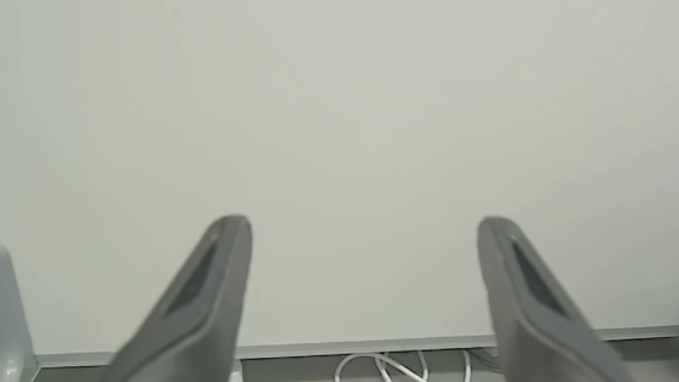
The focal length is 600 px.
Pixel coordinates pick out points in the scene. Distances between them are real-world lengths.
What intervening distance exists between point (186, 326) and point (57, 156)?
70.8 centimetres

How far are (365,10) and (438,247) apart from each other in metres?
0.324

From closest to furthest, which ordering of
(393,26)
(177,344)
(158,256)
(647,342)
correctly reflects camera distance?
(177,344)
(393,26)
(158,256)
(647,342)

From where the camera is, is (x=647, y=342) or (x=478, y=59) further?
(x=647, y=342)

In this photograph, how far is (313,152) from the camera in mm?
731

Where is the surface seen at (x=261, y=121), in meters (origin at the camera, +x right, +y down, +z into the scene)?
(-0.091, -0.083, 0.713)

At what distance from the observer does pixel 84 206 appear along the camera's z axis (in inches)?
29.36

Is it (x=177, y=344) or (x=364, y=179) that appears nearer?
(x=177, y=344)

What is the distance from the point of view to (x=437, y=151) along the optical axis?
0.739 metres

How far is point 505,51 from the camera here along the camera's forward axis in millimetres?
692

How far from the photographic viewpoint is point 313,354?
852mm

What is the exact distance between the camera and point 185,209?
2.475ft

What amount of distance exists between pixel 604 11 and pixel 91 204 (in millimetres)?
656

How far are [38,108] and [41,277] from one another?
0.742 feet

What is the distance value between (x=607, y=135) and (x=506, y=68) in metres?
0.167

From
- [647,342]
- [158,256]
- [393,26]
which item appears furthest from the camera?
[647,342]

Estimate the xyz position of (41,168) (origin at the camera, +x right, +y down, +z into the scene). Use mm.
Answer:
(-349, -27, 724)

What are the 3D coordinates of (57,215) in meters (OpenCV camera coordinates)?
(-0.342, 0.030, 0.750)

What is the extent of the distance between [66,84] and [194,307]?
0.676 m

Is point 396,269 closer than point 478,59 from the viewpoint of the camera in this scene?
No

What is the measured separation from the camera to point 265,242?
77.7 cm

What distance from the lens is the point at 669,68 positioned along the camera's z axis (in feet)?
2.331

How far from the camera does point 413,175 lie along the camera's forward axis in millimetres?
750
